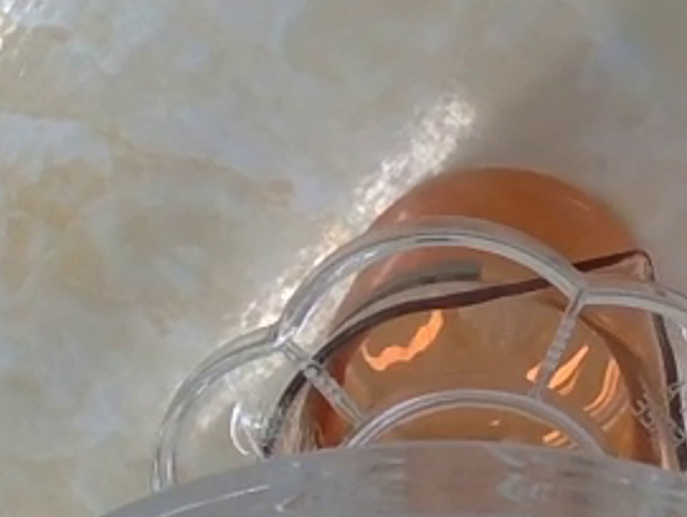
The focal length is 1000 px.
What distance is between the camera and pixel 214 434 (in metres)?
0.305

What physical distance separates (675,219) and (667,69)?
0.040 metres

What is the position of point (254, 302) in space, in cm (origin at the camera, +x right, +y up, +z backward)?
(-2.5, -1.3, -29.2)

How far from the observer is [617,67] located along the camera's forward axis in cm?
26.4

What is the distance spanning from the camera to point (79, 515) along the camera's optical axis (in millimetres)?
313

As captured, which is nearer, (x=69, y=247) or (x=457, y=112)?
(x=457, y=112)

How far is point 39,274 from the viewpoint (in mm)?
302

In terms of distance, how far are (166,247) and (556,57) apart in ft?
0.395

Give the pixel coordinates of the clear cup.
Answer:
(447,503)

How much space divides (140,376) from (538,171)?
13.0cm

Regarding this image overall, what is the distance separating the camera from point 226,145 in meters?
0.286

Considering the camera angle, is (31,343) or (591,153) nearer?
(591,153)

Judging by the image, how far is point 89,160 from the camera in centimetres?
29.4

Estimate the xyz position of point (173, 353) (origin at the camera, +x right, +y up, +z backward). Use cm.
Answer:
(-4.9, -2.8, -29.9)

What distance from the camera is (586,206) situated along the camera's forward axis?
0.267 metres

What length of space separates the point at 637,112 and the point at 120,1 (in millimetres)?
140

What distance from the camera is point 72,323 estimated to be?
0.995 feet

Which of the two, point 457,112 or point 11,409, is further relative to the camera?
point 11,409
